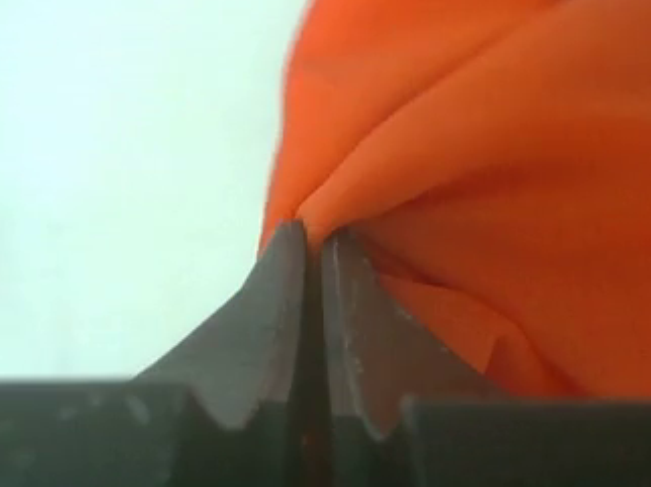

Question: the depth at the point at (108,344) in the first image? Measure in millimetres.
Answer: about 548 mm

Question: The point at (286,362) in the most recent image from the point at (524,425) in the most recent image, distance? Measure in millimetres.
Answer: about 54 mm

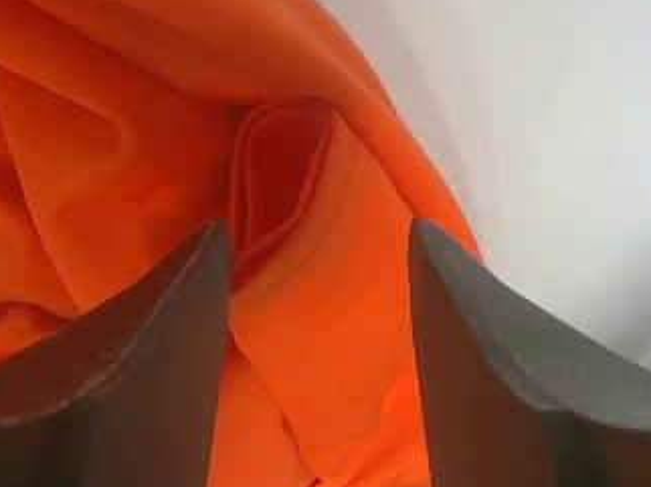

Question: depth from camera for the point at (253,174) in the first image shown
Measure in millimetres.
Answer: about 487 mm

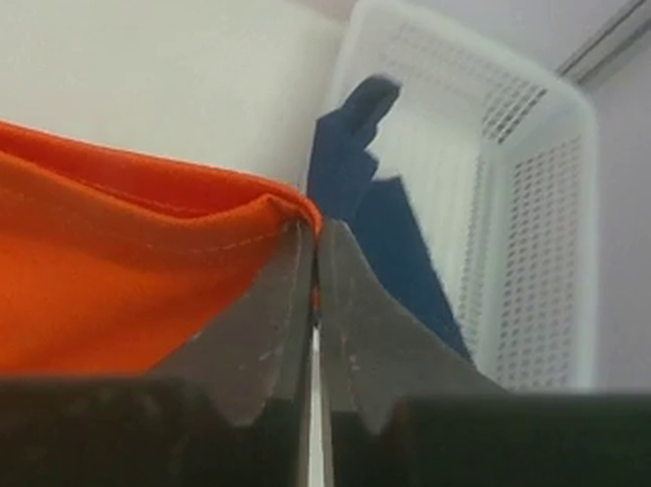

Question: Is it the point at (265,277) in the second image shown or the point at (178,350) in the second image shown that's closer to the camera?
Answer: the point at (178,350) in the second image shown

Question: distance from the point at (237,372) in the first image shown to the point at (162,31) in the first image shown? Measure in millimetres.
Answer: about 471 mm

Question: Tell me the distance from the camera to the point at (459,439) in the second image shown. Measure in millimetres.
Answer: about 104 mm

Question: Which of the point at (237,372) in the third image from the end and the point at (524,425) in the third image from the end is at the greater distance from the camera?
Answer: the point at (237,372) in the third image from the end

